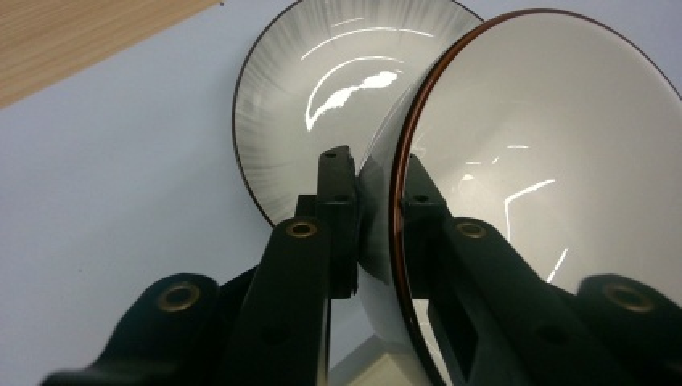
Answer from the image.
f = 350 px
How much distance separates the camera from the spot at pixel [217, 53] in centimetres?
22.2
How much distance separates the camera from the spot at pixel [316, 224] in centimetres?
7.6
How much distance separates the camera from the spot at pixel [23, 31] in centimetres?
22.5
